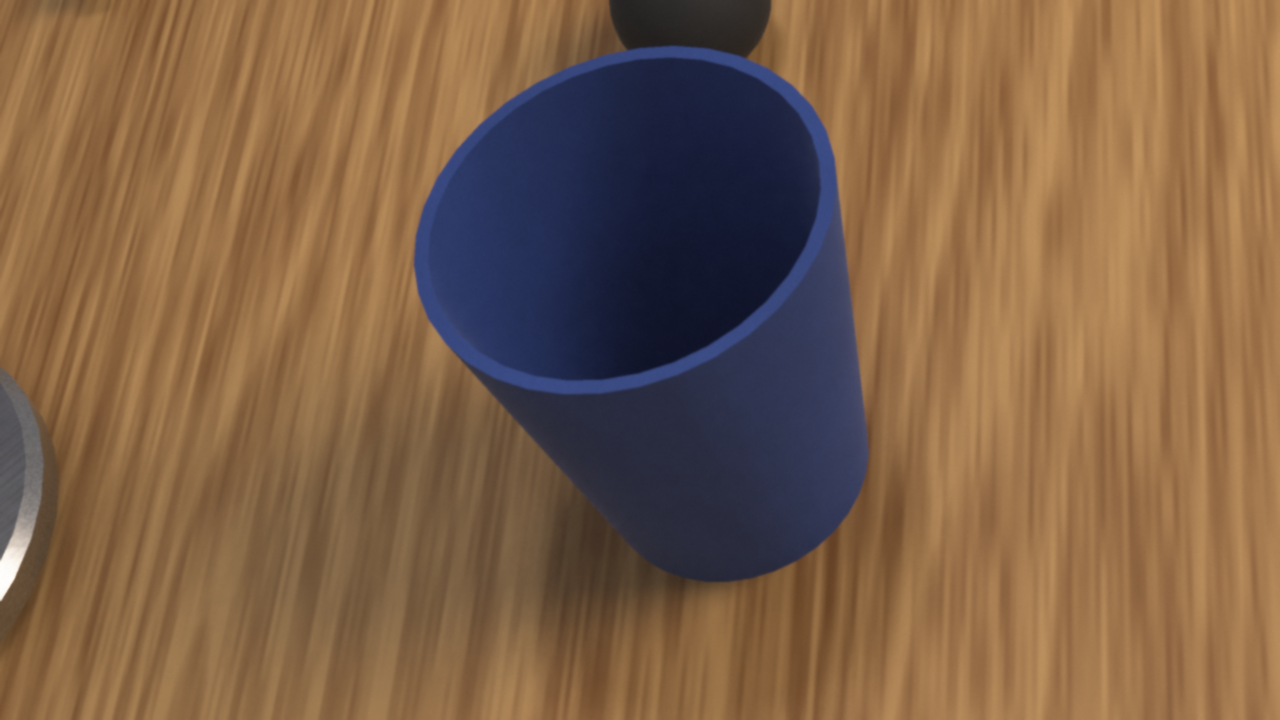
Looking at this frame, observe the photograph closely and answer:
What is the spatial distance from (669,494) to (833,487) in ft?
0.142

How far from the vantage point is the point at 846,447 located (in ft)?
1.674

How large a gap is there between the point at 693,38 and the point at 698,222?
77 millimetres

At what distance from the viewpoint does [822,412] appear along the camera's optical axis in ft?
1.605

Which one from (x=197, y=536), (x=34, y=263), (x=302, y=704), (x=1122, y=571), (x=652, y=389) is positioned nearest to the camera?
(x=652, y=389)

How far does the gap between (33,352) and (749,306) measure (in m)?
0.195

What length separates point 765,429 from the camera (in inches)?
18.74

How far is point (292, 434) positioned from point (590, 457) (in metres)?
0.129

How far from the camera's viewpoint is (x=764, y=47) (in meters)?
0.614

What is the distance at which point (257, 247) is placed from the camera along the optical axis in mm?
623

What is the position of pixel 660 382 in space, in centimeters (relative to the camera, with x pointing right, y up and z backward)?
(0.4, -0.4, -44.8)

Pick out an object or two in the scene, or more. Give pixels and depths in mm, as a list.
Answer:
- cup (646, 273): 535 mm

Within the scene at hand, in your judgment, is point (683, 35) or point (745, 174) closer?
point (745, 174)

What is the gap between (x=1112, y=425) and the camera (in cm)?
52.2

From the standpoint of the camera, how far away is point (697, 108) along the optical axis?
502mm

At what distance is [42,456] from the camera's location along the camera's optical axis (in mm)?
587

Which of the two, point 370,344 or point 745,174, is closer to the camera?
point 745,174

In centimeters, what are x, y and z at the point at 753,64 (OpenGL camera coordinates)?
(2.2, 5.8, -48.6)
